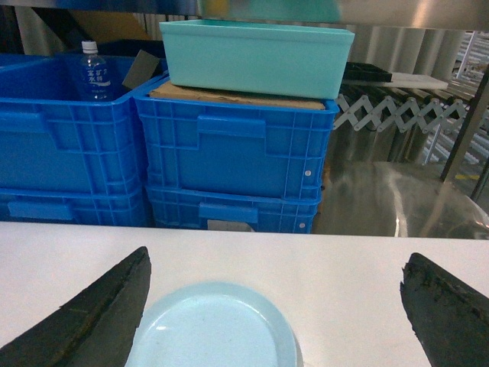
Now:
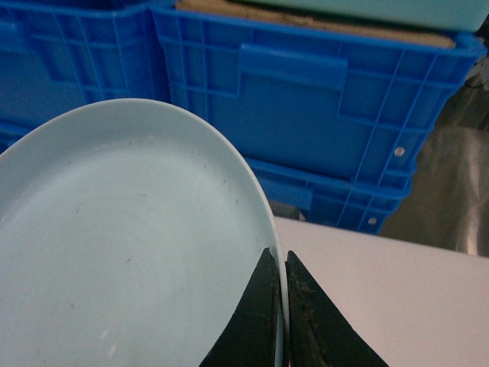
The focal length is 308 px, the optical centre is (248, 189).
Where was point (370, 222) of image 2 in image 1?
[300, 226]
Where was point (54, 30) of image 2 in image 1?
[67, 115]
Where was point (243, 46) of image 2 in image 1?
[199, 116]
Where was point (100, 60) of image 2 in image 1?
[99, 133]
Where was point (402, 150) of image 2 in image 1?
[309, 172]
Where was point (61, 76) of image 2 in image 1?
[66, 146]
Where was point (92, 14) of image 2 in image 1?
[96, 104]
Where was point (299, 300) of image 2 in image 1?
on the gripper
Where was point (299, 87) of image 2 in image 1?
[238, 139]
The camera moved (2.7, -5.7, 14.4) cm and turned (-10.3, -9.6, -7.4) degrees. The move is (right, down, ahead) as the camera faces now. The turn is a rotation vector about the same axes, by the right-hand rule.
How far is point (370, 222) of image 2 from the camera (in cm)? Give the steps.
In image 1: (300, 226)
Lens distortion: small
Without the rotation = (300, 226) rotated by (10.3, 9.6, 7.4) degrees = (353, 181)
Shift in y = 181 − 222 = -41 px
Pixels from centre = 181 − 189 = -8 px
Depth = (focal length × move down − pixels from centre × move ahead) / shift = (308 × (-5.7) − (-8) × 14.4) / (-41) = (-1755.6 − (-115.2)) / (-41) = -1640.4 / (-41) = 40.0 cm
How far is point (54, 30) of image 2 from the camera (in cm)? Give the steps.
In image 1: (67, 115)
Lens distortion: small
Without the rotation = (67, 115) rotated by (10.3, 9.6, 7.4) degrees = (136, 42)
Shift in x = 136 − 54 = 82 px
Pixels from centre = 136 − 248 = -112 px
Depth = (focal length × move right − pixels from centre × move ahead) / shift = (308 × 2.7 − (-112) × 14.4) / 82 = (831.6 − (-1612.8)) / 82 = 2444.4 / 82 = 29.8 cm
